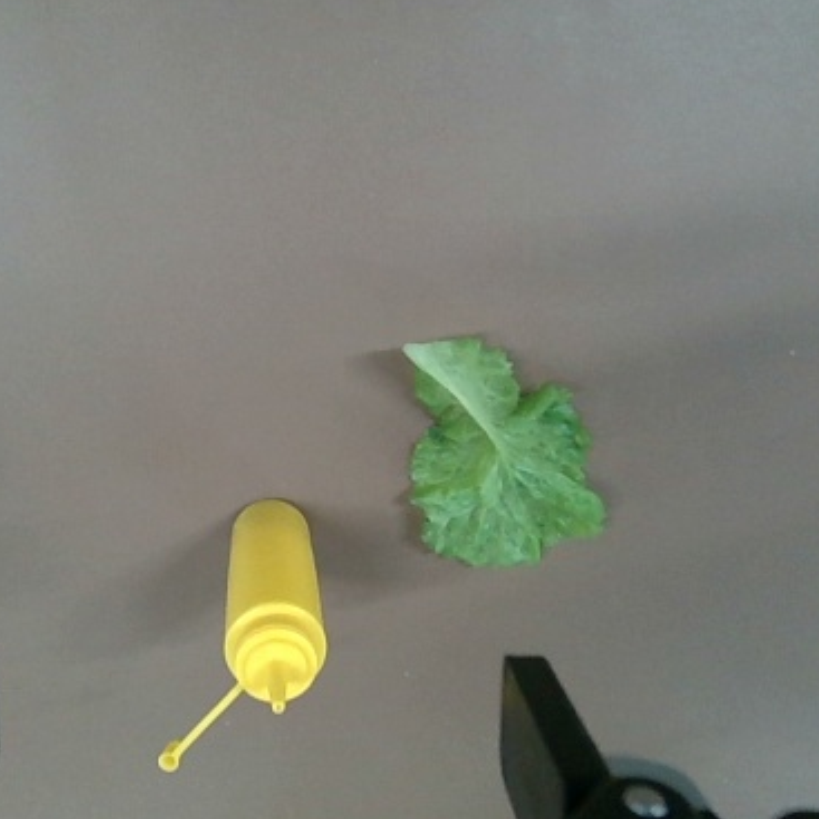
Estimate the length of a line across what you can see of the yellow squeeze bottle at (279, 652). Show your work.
Actual size: about 4.8 cm
Endpoints: (223, 635), (321, 666)
Size in pixels = sqrt((321 - 223)^2 + (666 - 635)^2) = 103 px
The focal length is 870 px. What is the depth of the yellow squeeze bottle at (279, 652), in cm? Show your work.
Depth = focal length * actual size / size in pixels = 870 * 4.8 / 103 = 40.5 cm
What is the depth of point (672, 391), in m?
0.53
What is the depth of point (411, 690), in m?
0.56
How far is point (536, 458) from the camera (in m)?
0.52
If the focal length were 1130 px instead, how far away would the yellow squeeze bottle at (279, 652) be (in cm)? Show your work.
Depth = focal length * actual size / size in pixels = 1130 * 4.8 / 103 = 52.7 cm
